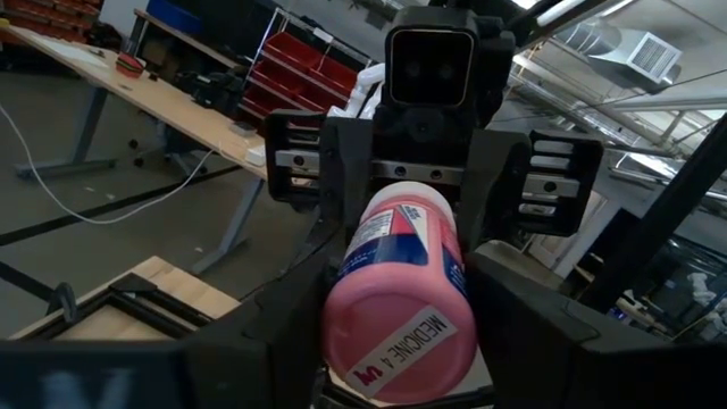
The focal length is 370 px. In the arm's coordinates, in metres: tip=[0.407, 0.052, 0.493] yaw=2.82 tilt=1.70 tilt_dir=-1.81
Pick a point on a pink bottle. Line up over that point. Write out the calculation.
Pink bottle: at (400, 335)
Spot straight below the gripper: (399, 272)
Error right in the picture ≈ 0.000 m
Error up in the picture ≈ -0.028 m
Picture right, in the arm's axes = (cos(yaw), sin(yaw)) = (cos(2.82), sin(2.82)) = (-0.949, 0.316)
Picture up, in the arm's axes = (-sin(yaw), cos(yaw)) = (-0.316, -0.949)
Move = error right × picture right + error up × picture up = 0.000 × (-0.949, 0.316) + (-0.028) × (-0.316, -0.949) = (0.009, 0.027) m
New position = tip + move = (0.407, 0.052) + (0.009, 0.027) = (0.416, 0.079) m
Distance to move = √(0.009² + 0.027²) = 0.028 m
Lined up before the move (within 0.02 m)? 0.028 ≥ 0.02, so no
